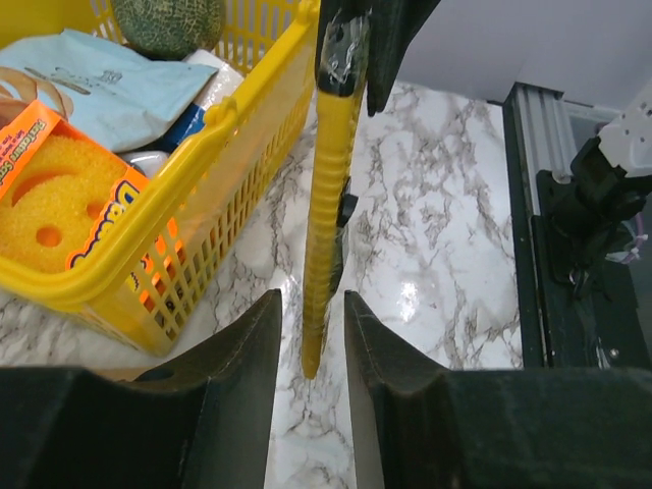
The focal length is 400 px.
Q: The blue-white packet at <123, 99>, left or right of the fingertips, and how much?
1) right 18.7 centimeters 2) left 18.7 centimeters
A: 2) left 18.7 centimeters
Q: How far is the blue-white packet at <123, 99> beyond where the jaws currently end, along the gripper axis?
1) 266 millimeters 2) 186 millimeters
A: 1) 266 millimeters
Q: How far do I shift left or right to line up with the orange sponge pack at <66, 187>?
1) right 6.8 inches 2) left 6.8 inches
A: 2) left 6.8 inches
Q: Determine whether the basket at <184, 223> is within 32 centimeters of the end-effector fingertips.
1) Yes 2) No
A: 1) Yes
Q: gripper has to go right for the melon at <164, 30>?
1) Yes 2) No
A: 2) No
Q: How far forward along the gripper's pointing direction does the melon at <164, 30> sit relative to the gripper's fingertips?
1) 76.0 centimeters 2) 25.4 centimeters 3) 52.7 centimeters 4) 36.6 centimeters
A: 4) 36.6 centimeters
